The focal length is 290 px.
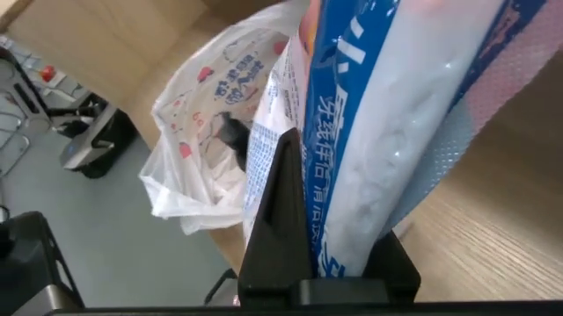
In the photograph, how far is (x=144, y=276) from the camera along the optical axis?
1297mm

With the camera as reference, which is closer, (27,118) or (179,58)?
(179,58)

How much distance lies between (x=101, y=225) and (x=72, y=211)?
30.7 cm

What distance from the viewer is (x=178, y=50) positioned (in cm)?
70.8

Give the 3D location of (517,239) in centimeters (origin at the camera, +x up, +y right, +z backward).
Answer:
(-7.9, 22.6, -27.2)

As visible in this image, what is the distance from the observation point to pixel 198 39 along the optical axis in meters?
0.69

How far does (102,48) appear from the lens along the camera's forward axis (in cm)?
64.1

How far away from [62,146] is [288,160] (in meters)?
2.56

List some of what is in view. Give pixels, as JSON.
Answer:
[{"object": "pouch", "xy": [386, 132]}]

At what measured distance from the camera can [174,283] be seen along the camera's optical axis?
1220 mm

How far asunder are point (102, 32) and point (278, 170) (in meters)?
0.72

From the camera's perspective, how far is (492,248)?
0.28 m

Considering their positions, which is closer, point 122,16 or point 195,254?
point 122,16

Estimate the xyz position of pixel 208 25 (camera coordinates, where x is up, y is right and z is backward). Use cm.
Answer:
(31.5, -17.2, -68.9)

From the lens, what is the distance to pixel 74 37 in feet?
1.97

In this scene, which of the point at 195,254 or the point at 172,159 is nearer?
the point at 172,159

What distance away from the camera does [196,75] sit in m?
0.41

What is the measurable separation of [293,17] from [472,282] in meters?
0.35
